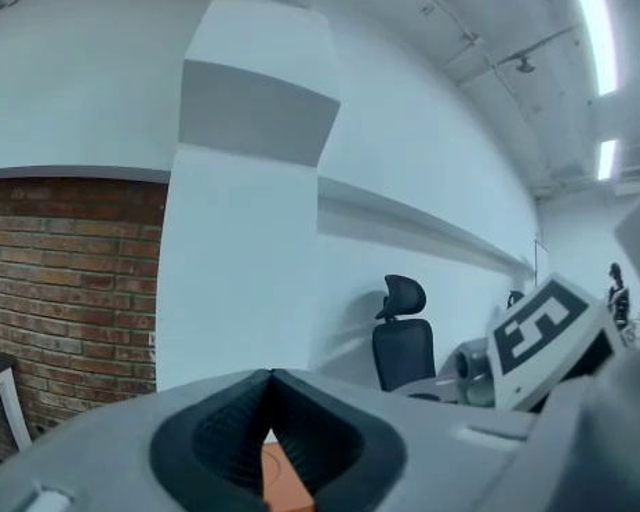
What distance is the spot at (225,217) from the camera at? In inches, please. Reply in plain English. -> Approximately 18.7 inches.
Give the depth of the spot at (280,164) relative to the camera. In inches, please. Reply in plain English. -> That's 22.3 inches.
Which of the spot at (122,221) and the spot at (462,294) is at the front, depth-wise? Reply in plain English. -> The spot at (122,221) is nearer the lens.
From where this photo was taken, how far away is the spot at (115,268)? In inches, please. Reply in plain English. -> Around 17.6 inches.
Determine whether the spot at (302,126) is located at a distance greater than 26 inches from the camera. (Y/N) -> N
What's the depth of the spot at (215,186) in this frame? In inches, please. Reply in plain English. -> 18.4 inches from the camera.
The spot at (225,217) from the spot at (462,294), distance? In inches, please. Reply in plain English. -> Around 62.0 inches, point to point.
